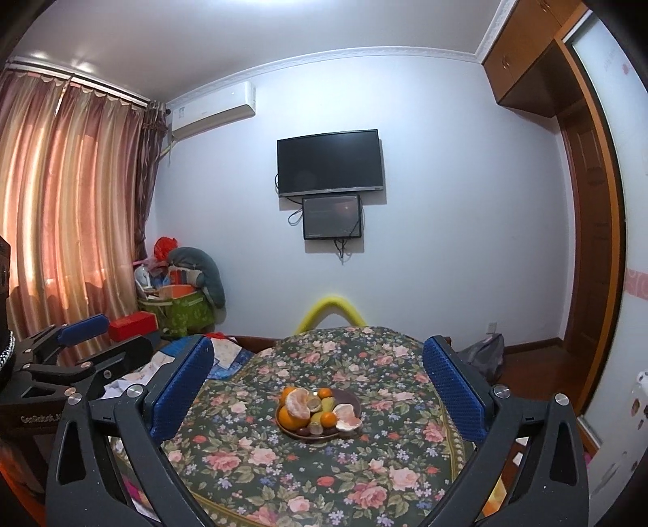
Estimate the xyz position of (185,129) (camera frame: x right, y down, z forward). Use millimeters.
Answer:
(-1184, -1259, 1793)

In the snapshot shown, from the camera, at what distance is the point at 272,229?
181.5cm

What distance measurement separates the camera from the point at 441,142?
146.9 cm

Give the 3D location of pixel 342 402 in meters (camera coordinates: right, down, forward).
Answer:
(0.061, 0.319, 0.537)

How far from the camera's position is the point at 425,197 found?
5.104 ft

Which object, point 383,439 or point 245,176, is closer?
point 383,439

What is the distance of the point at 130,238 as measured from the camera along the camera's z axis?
1.704 m

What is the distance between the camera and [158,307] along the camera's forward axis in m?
1.586

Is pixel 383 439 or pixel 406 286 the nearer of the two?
pixel 383 439

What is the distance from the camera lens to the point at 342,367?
30.75 inches

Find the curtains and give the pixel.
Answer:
(68, 211)

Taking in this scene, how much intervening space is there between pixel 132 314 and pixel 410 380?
4.597 ft

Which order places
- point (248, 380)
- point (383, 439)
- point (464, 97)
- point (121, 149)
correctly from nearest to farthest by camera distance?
point (383, 439) → point (248, 380) → point (464, 97) → point (121, 149)

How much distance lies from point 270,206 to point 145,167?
131.8 centimetres

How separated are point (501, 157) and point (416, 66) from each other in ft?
3.233

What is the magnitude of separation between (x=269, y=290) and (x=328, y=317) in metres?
0.482

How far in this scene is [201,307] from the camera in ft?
5.954

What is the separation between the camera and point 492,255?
1.496 meters
